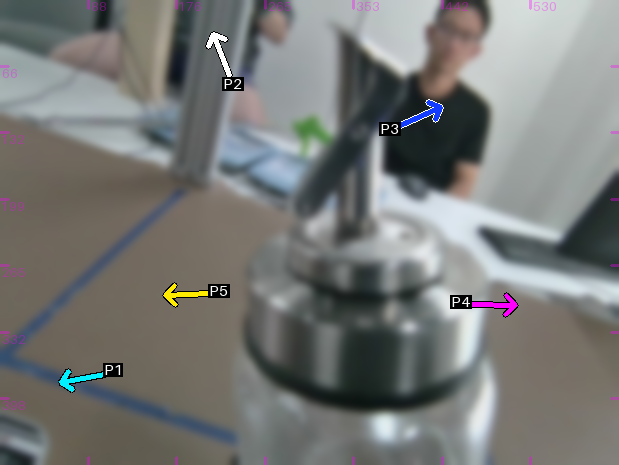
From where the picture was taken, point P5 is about 44 cm away.
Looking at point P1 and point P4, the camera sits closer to point P1.
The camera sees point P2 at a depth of 57 cm.
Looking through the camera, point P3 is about 161 cm away.
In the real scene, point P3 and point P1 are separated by 155 cm, point to point.
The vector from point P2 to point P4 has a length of 55 cm.
